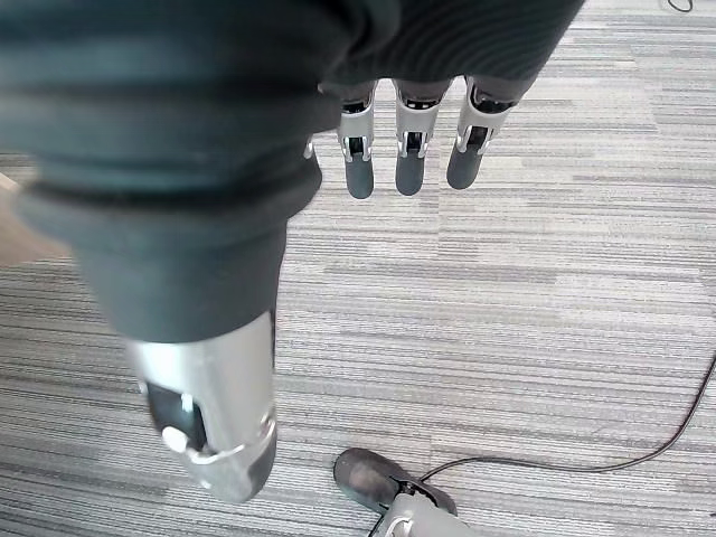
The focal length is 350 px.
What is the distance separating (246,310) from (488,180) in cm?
65.5

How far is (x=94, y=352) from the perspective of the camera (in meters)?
0.583

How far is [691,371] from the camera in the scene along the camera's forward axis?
0.477 m

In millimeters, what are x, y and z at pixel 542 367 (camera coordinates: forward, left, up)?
(499, -282, -115)

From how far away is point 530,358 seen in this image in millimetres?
505

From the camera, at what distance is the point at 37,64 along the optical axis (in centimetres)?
4.0

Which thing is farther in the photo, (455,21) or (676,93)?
(676,93)

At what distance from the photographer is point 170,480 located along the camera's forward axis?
1.666 feet

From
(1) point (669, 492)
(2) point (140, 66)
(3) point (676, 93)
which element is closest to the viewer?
(2) point (140, 66)

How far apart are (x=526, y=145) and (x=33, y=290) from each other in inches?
36.74

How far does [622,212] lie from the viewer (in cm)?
57.2

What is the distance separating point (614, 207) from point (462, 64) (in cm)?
65.1

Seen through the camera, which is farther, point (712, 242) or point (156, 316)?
point (712, 242)

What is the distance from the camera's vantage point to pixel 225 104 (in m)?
0.046

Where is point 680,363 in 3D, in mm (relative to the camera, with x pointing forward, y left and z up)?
(482, -466, -106)

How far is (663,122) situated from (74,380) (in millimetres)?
1102

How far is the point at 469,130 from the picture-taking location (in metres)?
0.143

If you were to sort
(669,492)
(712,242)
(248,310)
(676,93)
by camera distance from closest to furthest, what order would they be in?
1. (248,310)
2. (669,492)
3. (712,242)
4. (676,93)

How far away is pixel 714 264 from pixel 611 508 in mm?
390

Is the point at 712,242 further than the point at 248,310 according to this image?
Yes

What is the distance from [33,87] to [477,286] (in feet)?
1.861

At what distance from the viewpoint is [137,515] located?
498 millimetres

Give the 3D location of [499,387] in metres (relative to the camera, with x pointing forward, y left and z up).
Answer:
(0.495, -0.221, -0.143)
